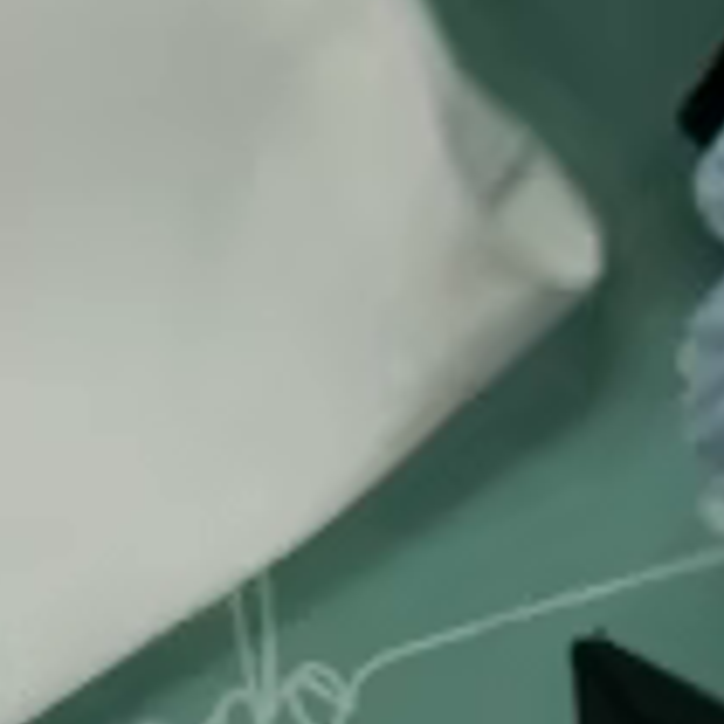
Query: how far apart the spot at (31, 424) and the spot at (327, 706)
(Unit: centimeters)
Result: Approximately 6.8 centimeters
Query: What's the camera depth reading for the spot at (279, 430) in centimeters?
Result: Approximately 24.2 centimeters
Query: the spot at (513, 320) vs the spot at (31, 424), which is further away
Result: The spot at (31, 424)
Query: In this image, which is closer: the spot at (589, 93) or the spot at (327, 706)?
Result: The spot at (589, 93)
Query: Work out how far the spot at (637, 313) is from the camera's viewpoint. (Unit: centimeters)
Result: Approximately 21.3 centimeters
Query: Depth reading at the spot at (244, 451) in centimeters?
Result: Approximately 24.5 centimeters
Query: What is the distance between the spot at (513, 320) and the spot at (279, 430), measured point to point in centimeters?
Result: Approximately 4.3 centimeters
